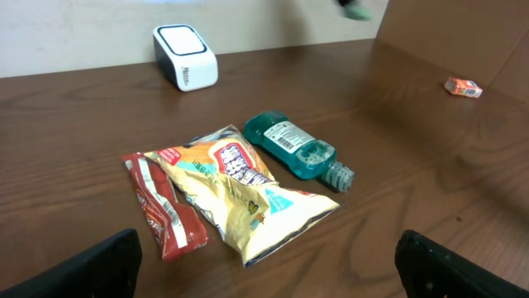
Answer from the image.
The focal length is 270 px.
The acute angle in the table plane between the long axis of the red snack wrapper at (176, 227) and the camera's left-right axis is 56 deg.
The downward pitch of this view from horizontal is 39 deg.
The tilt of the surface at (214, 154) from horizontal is 26 deg.
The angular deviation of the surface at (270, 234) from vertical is 23 deg.
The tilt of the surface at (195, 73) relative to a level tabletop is 87 deg.
